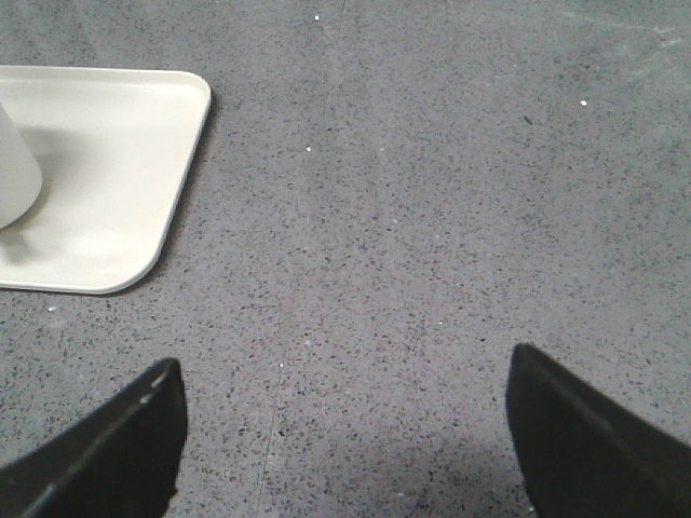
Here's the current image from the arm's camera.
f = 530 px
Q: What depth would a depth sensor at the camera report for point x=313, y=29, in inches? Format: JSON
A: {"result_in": 20.3}
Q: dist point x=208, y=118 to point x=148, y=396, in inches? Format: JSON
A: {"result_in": 15.0}
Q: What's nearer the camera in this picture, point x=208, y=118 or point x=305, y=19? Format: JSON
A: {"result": "point x=208, y=118"}
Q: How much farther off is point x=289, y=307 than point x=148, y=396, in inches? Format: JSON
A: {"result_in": 9.5}
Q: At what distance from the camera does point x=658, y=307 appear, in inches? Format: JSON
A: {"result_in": 13.1}
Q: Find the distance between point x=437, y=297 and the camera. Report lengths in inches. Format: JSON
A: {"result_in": 13.4}
